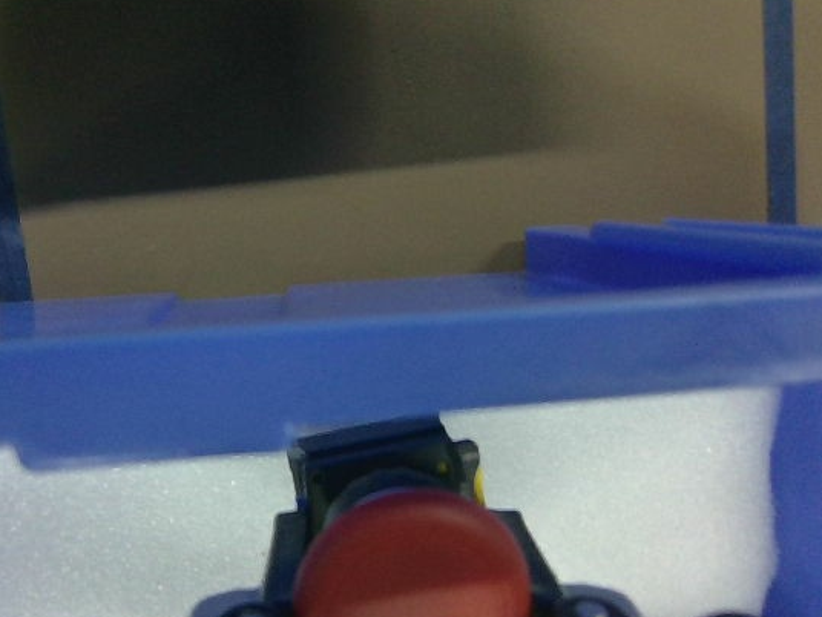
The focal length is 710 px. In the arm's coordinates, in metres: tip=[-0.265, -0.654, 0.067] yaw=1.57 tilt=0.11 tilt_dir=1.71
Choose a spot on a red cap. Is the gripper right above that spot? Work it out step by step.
Red cap: pixel (411, 582)
Where the gripper would land: (397, 553)
Error right in the image ≈ -0.005 m
Error up in the image ≈ 0.015 m, ignoring height (the point only appears below the landing spot because of the viewpoint)
Image right, in the arm's axes = (cos(yaw), sin(yaw)) = (cos(1.57), sin(1.57)) = (0.001, 1.000)
Image up, in the arm's axes = (-sin(yaw), cos(yaw)) = (-1.000, 0.001)
Move = error right × image right + error up × image up = -0.005 × (0.001, 1.000) + 0.015 × (-1.000, 0.001) = (-0.015, -0.005) m
Goal = tip + move = (-0.265, -0.654) + (-0.015, -0.005) = (-0.280, -0.659) m
Distance to move = √((-0.015)² + (-0.005)²) = 0.016 m
Lined up (within 0.02 m)? 0.016 < 0.02, so yes
